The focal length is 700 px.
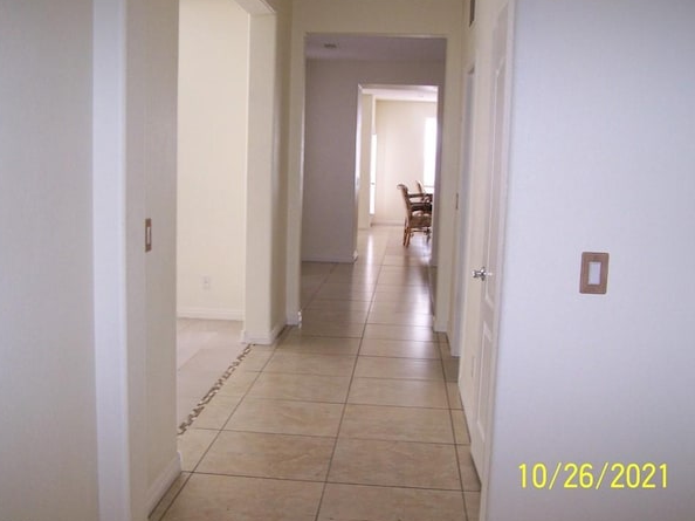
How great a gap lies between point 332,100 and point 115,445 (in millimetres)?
7756

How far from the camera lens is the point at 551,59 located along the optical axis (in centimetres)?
195

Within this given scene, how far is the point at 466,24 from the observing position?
5.08 meters

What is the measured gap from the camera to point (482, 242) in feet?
11.0

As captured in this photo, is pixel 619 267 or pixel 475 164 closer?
pixel 619 267

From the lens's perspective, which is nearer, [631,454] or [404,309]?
[631,454]

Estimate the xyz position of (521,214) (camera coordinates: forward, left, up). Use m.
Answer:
(2.00, -0.50, 0.13)

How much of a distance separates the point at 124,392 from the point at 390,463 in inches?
57.5

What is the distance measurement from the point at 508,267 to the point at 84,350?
1256 millimetres

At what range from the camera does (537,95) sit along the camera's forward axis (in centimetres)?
196

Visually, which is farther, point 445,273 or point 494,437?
point 445,273

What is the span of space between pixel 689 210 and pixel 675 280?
201 mm

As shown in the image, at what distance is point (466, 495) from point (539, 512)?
0.78 m

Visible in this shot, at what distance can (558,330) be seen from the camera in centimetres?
204

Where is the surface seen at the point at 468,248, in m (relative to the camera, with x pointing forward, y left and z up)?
(4.02, -0.70, 0.07)

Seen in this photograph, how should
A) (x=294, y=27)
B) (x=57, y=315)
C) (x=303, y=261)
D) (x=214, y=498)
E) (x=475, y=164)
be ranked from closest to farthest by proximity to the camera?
(x=57, y=315) → (x=214, y=498) → (x=475, y=164) → (x=294, y=27) → (x=303, y=261)

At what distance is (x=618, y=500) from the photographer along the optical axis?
2097 millimetres

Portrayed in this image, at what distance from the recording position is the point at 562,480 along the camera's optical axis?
6.86ft

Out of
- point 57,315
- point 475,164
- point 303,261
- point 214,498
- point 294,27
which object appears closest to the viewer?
point 57,315

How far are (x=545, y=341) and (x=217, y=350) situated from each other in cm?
332

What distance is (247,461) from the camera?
10.3 ft

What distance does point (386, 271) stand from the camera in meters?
8.94

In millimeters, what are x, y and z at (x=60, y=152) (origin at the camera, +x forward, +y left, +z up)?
(1854, 764, 286)
